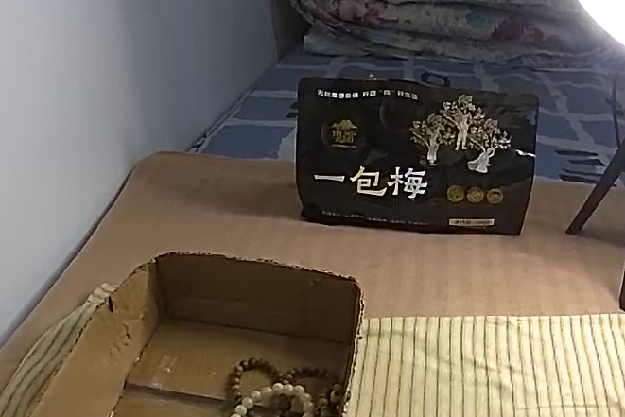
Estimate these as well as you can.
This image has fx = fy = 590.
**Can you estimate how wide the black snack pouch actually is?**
Roughly 14.2 centimeters.

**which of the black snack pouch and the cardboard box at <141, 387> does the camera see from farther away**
The black snack pouch is deeper.

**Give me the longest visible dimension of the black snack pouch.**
23.1 centimeters or so.

